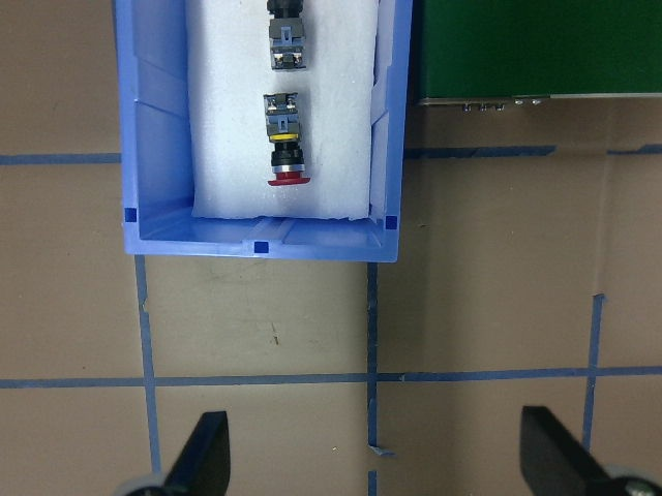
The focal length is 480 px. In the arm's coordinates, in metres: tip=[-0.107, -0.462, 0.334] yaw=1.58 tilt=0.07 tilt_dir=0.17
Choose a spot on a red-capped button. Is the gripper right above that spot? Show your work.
Red-capped button: pixel (283, 156)
Where the gripper would land: (342, 249)
Gap right in the picture ≈ -0.052 m
Gap up in the picture ≈ 0.093 m
Picture right, in the arm's axes = (cos(yaw), sin(yaw)) = (cos(1.58), sin(1.58)) = (-0.009, 1.000)
Picture up, in the arm's axes = (-sin(yaw), cos(yaw)) = (-1.000, -0.009)
Move = gap right × picture right + gap up × picture up = -0.052 × (-0.009, 1.000) + 0.093 × (-1.000, -0.009) = (-0.093, -0.053) m
Goal = tip + move = (-0.107, -0.462) + (-0.093, -0.053) = (-0.200, -0.515) m
Distance to move = √((-0.093)² + (-0.053)²) = 0.107 m
Lined up (within 0.02 m)? 0.107 ≥ 0.02, so no
